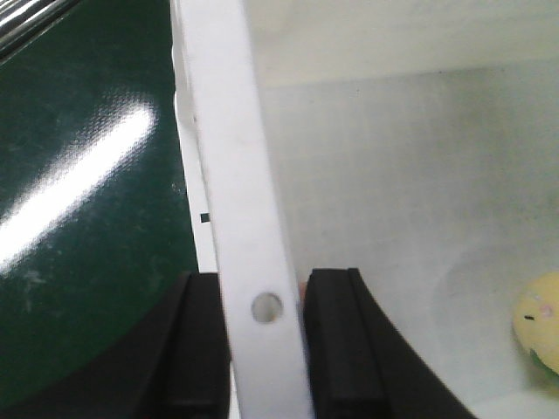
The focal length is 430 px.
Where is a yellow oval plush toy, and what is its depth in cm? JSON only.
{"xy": [536, 312], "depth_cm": 31.5}
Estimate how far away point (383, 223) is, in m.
0.333
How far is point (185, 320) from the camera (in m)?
0.090
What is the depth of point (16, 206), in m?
0.377
